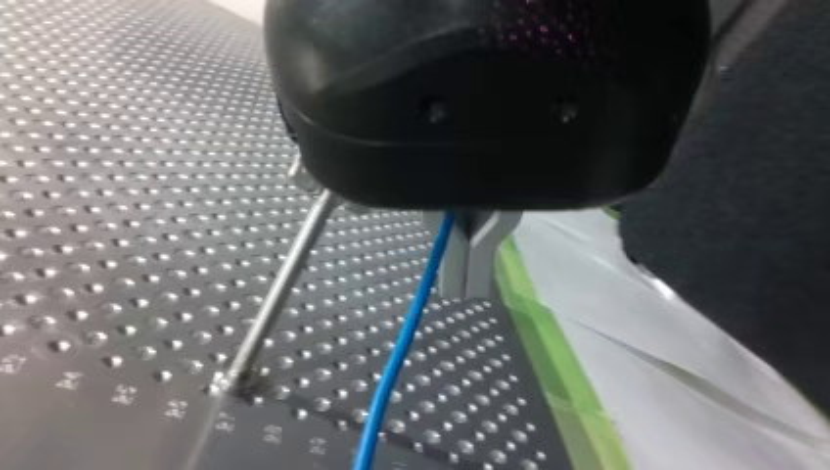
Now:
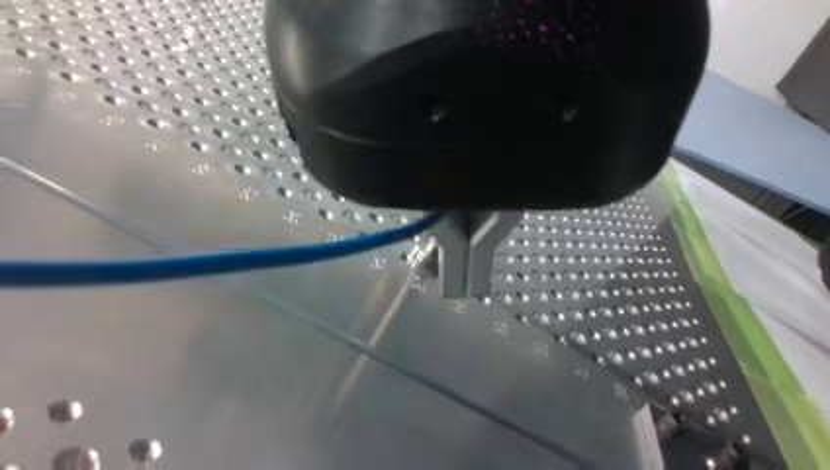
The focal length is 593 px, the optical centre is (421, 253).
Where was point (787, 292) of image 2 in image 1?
[589, 282]
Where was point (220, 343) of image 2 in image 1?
out of view
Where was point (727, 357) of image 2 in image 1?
[535, 391]
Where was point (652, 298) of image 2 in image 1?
[467, 344]
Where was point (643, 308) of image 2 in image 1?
[458, 360]
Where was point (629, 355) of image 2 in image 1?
[445, 426]
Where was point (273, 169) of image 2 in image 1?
[39, 317]
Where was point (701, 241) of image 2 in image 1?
[512, 253]
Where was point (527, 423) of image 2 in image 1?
out of view
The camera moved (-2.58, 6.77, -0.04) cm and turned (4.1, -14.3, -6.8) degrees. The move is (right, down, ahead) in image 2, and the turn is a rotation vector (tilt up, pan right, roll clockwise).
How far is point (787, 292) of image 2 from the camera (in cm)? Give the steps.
In image 1: (589, 282)
Lens distortion: small
With the camera's turn undone = (589, 282) rotated by (-4.1, 14.3, 6.8) degrees = (759, 362)
Shift in y = 362 - 292 = 70 px
Pixels from centre = 362 - 253 = 109 px
Depth = (focal length * move down - pixels from centre * move ahead) / shift = (593 * 6.77 - 109 * (-0.04)) / 70 = (4014.61 - (-4.36)) / 70 = 4018.97 / 70 = 57.4 cm
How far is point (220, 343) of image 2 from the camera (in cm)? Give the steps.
In image 1: out of view, so can't triangulate
Depth by eye: about 17.4 cm
